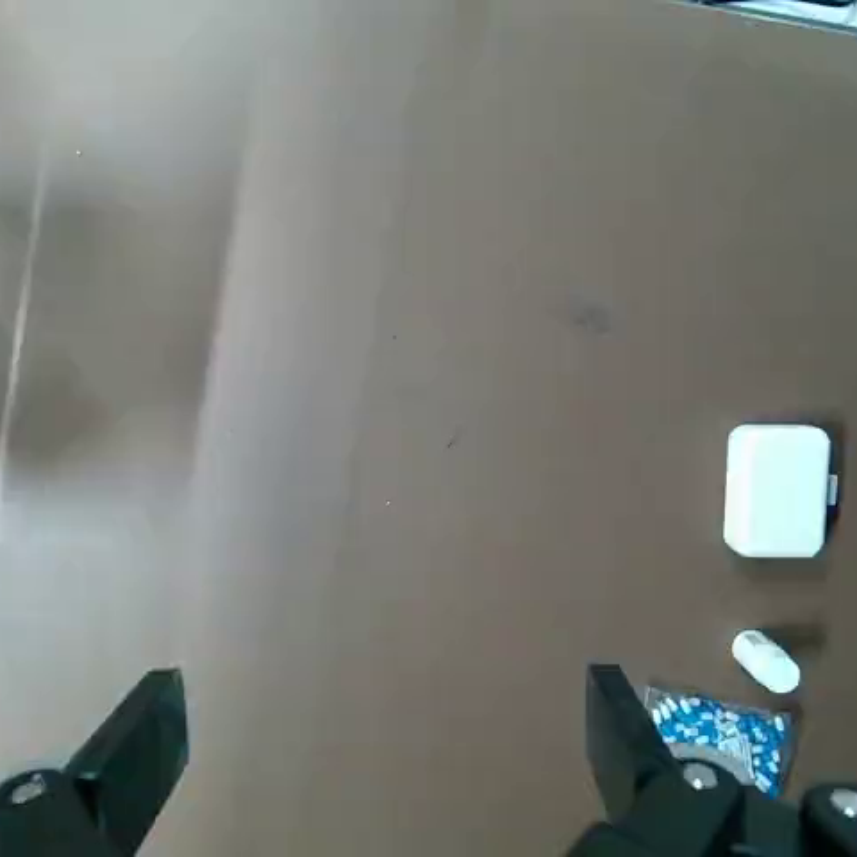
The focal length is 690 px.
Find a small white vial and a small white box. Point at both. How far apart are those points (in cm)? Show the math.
Small white vial: pixel (765, 661), depth ≈ 56.0 cm
Small white box: pixel (781, 490), depth ≈ 55.2 cm
Difference in the image plane ≈ 14.1 cm
Depth difference = 56.0 - 55.2 = 0.8 cm
Straight-line distance = √(difference in the image plane² + depth difference²) = √(14.1² + 0.8²) = 14.1 cm
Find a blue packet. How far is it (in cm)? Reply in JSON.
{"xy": [720, 736], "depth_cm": 60.1}
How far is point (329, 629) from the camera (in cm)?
60.1
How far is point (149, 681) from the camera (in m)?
0.137
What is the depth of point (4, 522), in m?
0.593
